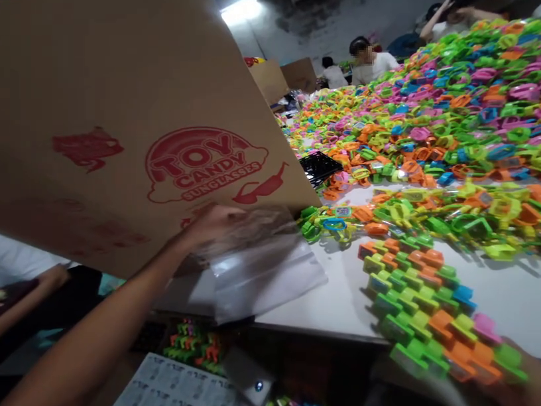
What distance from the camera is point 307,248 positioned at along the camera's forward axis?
1.873 ft

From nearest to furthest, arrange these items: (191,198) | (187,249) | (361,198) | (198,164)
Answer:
(187,249), (198,164), (191,198), (361,198)

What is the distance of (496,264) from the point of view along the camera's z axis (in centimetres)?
36.9

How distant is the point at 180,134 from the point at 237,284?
479 millimetres

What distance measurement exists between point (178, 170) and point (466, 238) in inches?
25.03

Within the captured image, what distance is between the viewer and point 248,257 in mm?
619

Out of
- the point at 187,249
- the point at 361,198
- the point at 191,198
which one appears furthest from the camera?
the point at 361,198

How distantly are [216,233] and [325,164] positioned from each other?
0.45 metres

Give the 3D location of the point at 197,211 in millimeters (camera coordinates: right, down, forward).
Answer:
(-173, 25, 537)

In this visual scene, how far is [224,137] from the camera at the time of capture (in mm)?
430

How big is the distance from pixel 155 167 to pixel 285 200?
1.020ft

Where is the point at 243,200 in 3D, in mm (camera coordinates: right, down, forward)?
(-66, -11, 552)

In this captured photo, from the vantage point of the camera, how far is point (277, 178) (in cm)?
53.5

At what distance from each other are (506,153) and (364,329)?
69.2 cm

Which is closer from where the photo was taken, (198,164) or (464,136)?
(198,164)

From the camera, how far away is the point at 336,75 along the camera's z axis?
12.441 ft

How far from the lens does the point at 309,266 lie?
1.742 feet

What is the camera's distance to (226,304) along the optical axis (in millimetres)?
534

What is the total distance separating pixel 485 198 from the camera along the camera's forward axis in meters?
0.39

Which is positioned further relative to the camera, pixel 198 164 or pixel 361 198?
pixel 361 198

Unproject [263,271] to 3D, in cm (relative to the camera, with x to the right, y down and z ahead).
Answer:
(-1.3, 23.2, 57.0)

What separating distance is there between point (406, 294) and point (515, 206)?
328 millimetres
